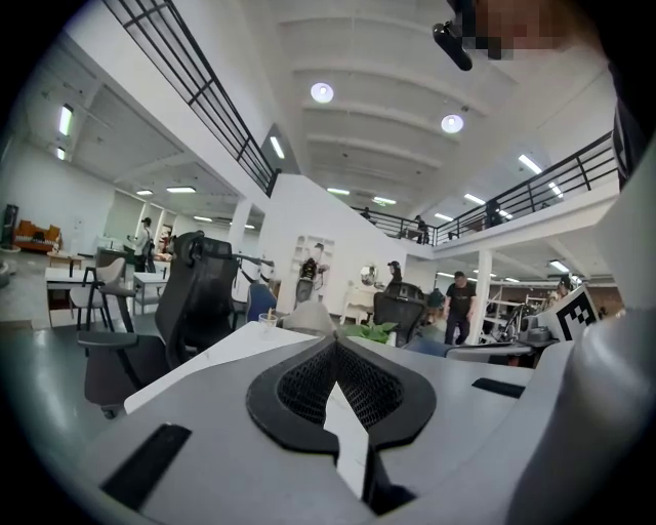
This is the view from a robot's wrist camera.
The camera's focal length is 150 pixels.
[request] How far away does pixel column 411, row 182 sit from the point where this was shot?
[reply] That's 586.8 cm.
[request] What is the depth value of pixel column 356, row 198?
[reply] Roughly 740.8 cm.
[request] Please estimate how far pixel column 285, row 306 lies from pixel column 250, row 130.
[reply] Just about 393.9 cm.
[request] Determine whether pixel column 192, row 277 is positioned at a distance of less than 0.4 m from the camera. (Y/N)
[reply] N
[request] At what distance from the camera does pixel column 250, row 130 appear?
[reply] Approximately 257.6 cm.
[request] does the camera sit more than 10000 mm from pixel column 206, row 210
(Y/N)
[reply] N
